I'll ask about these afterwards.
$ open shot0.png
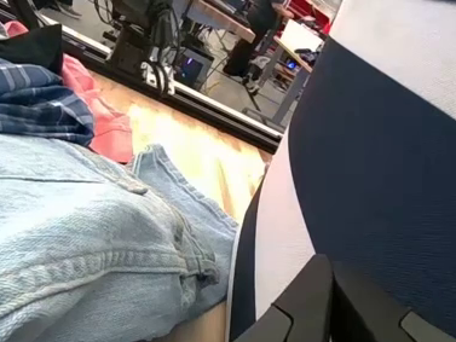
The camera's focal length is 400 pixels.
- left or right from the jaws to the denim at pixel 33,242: Left.
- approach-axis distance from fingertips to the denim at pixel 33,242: 4 centimetres.
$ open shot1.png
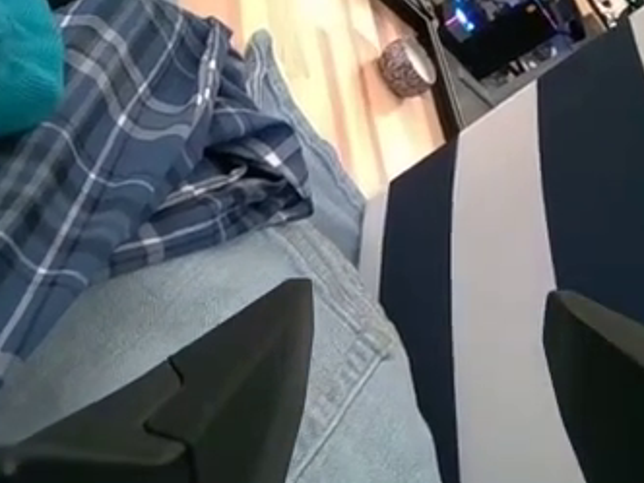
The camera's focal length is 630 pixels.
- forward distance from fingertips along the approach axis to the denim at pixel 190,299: 8 centimetres.
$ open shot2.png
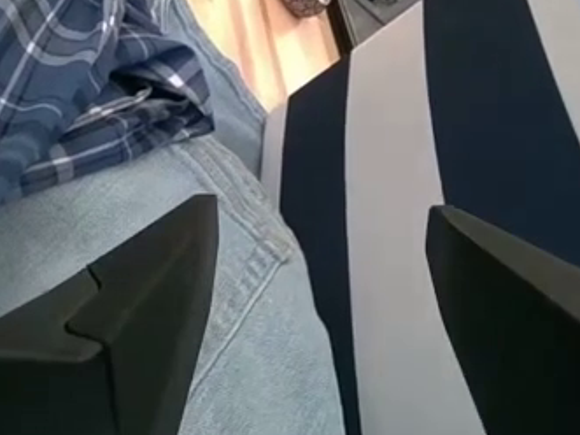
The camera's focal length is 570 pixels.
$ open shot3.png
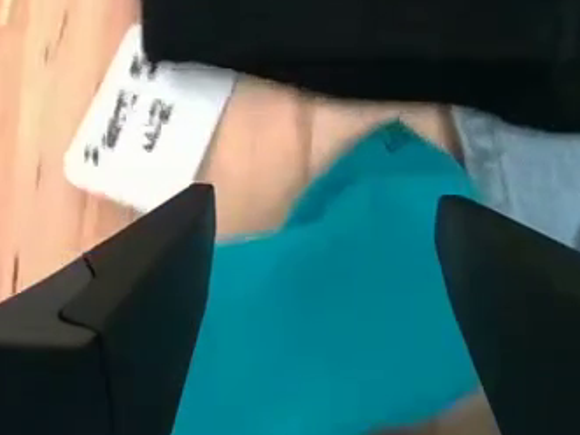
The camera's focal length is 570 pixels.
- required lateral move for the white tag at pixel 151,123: Left.
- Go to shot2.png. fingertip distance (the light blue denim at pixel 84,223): 11 centimetres.
